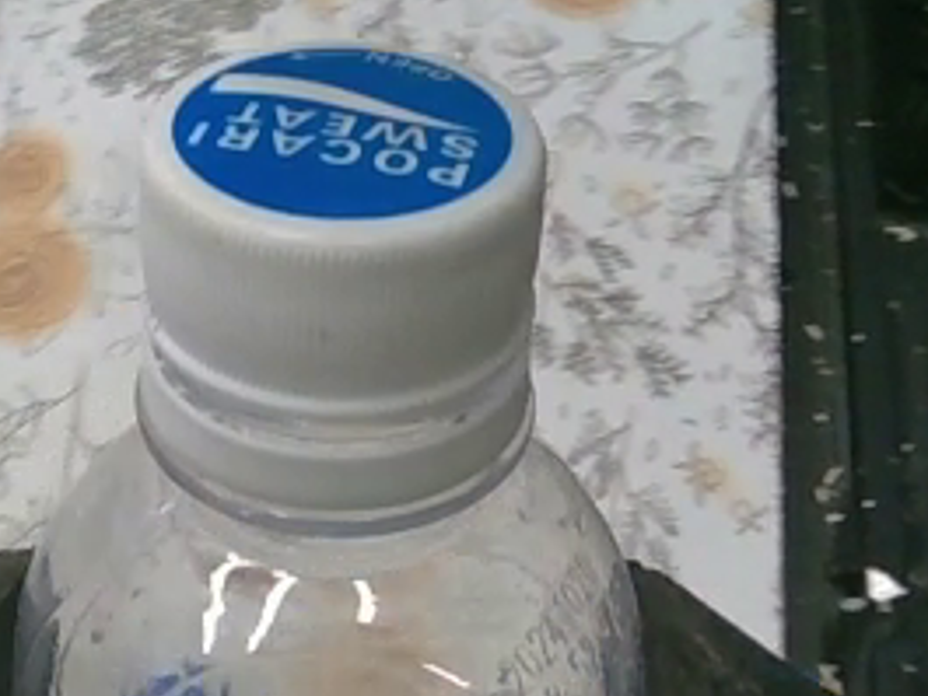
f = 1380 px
### Trimming the image from the bottom edge upward, which of the bottle near (327, 676) or the white cap near (344, 197) stays visible longer?
the white cap

### After turning the picture upside down, would the bottle near (327, 676) end up nearer the top edge than the white cap near (344, 197)?
yes

